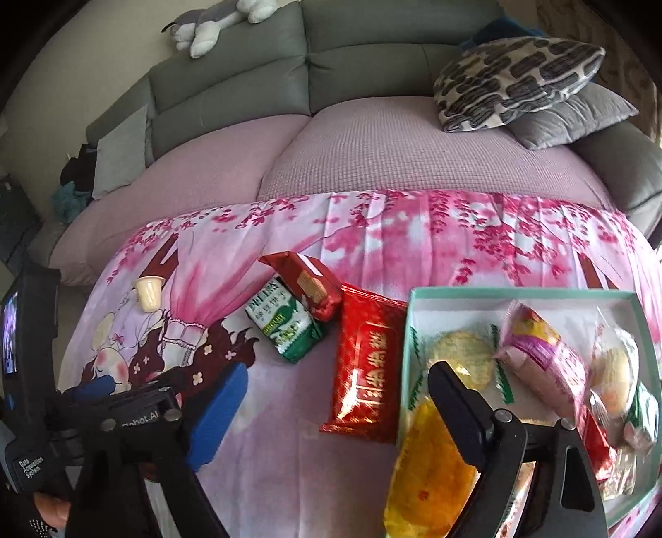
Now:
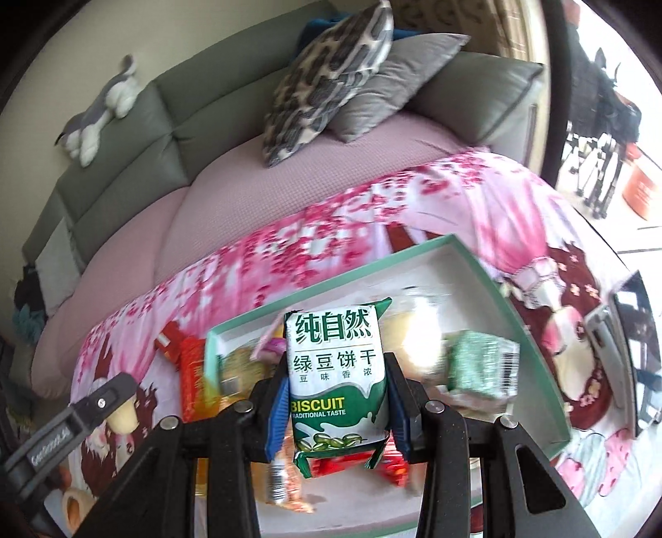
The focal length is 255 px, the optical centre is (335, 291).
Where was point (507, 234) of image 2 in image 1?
[649, 309]
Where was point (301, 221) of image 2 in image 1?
[498, 205]
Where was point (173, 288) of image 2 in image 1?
[306, 209]
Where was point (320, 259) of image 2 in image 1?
[529, 258]
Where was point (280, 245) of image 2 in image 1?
[478, 220]
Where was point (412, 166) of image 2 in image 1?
[585, 204]
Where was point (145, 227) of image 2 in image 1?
[250, 137]
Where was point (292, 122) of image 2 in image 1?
[484, 101]
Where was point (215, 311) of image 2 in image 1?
[391, 262]
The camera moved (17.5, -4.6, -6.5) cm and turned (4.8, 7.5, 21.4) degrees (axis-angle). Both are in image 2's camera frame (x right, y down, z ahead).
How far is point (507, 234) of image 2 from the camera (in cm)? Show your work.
Match in image 1: (649, 309)
Lens distortion: too large to triangulate
Depth ≈ 24.7 cm
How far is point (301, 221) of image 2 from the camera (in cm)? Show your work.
Match in image 1: (498, 205)
Lens distortion: too large to triangulate
Depth ≈ 36.6 cm
